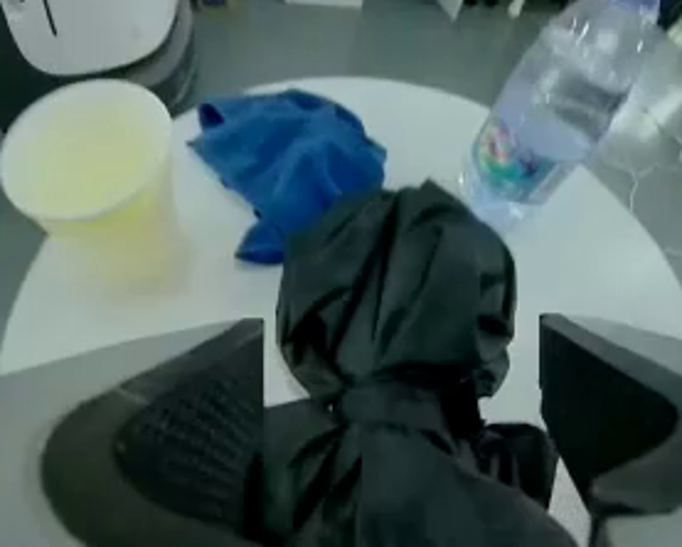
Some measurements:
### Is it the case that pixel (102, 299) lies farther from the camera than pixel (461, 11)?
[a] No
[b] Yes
a

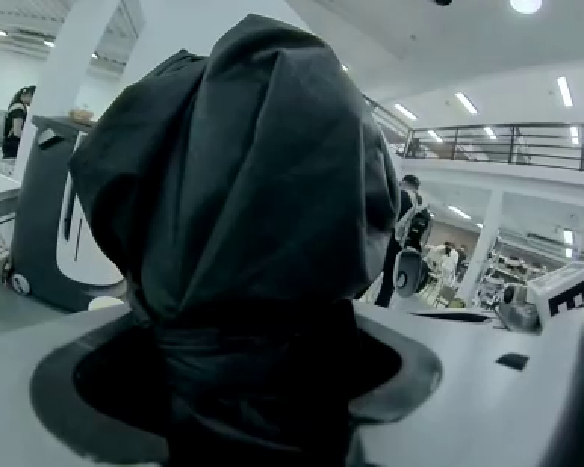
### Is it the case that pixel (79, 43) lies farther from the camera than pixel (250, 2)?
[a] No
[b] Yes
a

